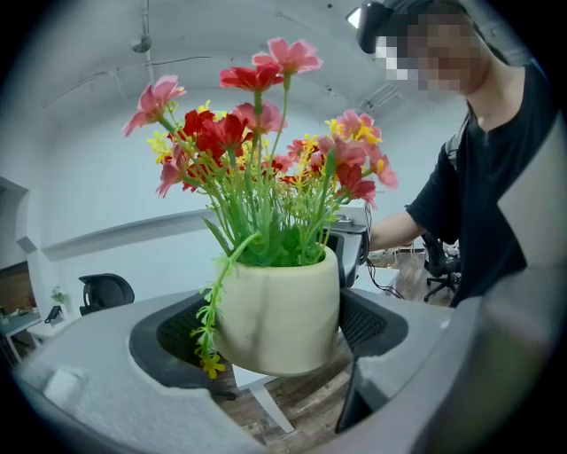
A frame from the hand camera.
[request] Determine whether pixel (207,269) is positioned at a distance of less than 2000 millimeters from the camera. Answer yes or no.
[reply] Yes
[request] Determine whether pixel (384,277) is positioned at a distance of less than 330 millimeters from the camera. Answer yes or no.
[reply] No
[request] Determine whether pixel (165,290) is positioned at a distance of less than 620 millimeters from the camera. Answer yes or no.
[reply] No
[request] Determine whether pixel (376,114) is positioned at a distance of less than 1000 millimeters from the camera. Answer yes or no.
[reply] No
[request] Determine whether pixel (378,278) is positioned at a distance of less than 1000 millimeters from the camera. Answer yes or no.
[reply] Yes
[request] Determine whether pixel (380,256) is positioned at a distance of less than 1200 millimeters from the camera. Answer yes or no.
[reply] No
